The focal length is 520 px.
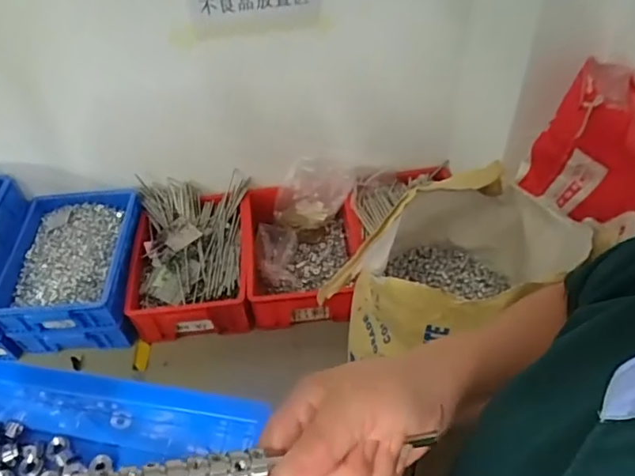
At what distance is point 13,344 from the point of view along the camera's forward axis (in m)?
1.367

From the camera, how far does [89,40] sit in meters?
1.384

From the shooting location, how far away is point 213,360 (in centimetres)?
142.3

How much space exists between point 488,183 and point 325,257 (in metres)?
0.702

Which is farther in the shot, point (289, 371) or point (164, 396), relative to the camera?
point (289, 371)

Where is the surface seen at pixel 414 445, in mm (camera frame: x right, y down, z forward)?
(59, 127, 322)

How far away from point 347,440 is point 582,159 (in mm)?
858

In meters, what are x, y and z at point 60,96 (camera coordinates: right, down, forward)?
(-0.787, -0.434, 1.583)

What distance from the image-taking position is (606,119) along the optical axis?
880 mm

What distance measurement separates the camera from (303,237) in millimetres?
1593

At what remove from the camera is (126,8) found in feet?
4.131

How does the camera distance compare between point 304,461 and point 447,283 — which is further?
point 447,283

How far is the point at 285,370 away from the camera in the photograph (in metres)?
1.437

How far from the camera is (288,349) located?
56.15 inches

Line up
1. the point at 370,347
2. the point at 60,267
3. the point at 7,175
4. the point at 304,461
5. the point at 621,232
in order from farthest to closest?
1. the point at 7,175
2. the point at 60,267
3. the point at 370,347
4. the point at 621,232
5. the point at 304,461

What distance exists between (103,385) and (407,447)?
218mm

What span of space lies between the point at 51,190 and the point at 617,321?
5.778ft

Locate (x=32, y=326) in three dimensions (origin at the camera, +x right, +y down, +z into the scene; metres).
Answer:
(-0.729, 0.225, 1.318)

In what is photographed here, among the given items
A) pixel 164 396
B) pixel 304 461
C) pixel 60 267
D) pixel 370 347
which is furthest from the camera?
pixel 60 267

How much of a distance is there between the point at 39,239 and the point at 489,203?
1.232m

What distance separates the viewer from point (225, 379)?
1.434m

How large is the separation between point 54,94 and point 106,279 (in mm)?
632

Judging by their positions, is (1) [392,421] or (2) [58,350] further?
(2) [58,350]
